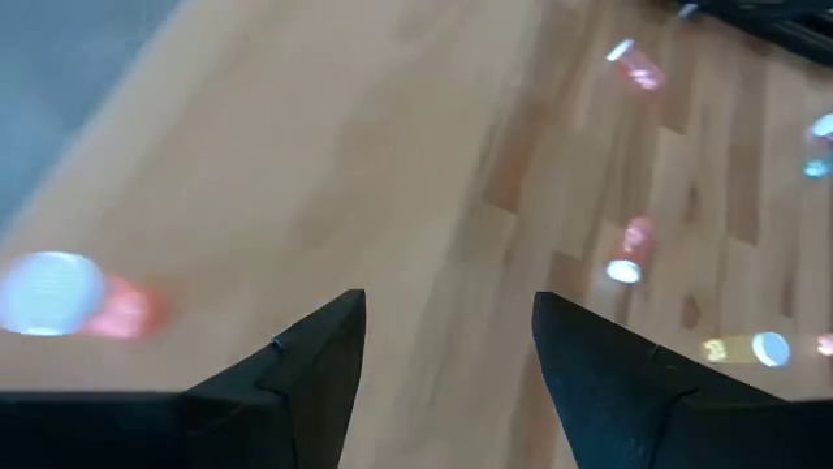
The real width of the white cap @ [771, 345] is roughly 0.03 meters.
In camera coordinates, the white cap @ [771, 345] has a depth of 0.34 meters.
